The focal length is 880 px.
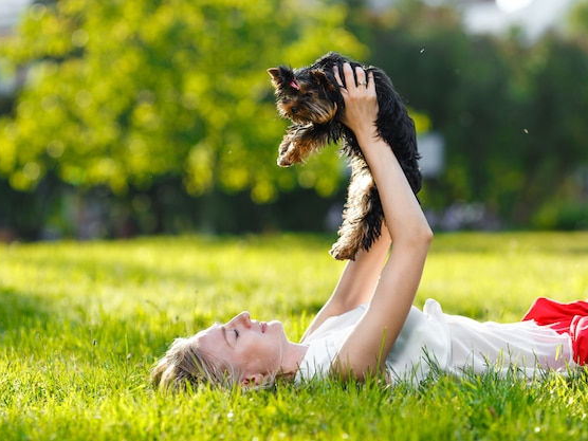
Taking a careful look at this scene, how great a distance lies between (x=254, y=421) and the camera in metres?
2.81

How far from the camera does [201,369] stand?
3286mm

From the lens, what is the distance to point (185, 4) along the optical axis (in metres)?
17.0

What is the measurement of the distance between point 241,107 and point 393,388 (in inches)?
567

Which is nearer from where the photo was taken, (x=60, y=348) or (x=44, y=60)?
(x=60, y=348)

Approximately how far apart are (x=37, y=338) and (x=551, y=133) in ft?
80.5

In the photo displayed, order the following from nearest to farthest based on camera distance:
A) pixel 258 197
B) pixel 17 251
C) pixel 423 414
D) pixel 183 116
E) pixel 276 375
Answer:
pixel 423 414 < pixel 276 375 < pixel 17 251 < pixel 183 116 < pixel 258 197

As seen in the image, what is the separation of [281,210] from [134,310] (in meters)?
19.4

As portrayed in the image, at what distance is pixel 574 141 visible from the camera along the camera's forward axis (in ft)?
88.6

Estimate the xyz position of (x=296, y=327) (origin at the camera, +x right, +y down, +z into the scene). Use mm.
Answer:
(14, 550, 4551)

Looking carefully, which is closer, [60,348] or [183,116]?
[60,348]

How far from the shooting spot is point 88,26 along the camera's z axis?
17488mm

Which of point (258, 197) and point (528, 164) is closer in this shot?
point (258, 197)

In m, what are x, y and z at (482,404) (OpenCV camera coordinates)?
(0.60, 0.59, 2.82)

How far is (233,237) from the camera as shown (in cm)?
1759

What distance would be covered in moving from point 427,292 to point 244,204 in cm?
1797

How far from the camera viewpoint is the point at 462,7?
1168 inches

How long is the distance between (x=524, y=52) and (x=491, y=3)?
1104 cm

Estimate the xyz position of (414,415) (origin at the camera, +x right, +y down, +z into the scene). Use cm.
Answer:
(37, 61, 275)

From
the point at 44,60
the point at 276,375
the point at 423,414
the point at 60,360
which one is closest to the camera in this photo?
the point at 423,414

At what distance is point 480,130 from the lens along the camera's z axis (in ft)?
86.6

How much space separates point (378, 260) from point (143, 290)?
3779 mm

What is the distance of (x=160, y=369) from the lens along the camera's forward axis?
3.38m
